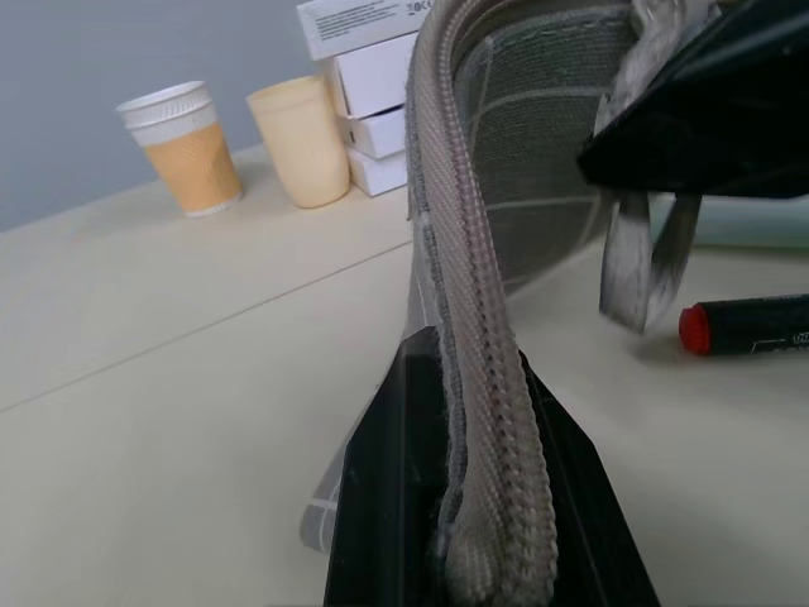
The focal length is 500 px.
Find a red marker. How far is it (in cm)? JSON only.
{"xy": [745, 326], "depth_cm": 16.3}
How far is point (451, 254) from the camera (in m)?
0.064
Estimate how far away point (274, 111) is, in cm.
34.1
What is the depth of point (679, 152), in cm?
9.6
